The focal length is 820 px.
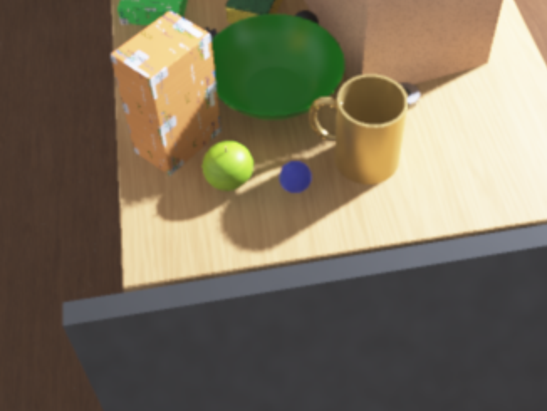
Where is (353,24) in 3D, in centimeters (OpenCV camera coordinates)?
(10.2, -23.4, 104.4)

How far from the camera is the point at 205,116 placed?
1.031m

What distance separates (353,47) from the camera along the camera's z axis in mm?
1073

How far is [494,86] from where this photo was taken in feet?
3.664

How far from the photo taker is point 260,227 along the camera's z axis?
99.6 cm

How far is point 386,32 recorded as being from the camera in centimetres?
101.9

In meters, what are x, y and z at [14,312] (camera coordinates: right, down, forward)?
(-0.482, 0.198, 1.625)

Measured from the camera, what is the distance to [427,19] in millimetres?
1024

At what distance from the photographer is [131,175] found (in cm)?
104.6

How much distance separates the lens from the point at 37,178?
5.918 feet

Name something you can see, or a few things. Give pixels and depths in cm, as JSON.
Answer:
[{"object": "bowl", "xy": [276, 66], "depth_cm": 114.2}, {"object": "ball", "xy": [296, 176], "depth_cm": 99.2}]

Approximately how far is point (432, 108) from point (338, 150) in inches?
6.71
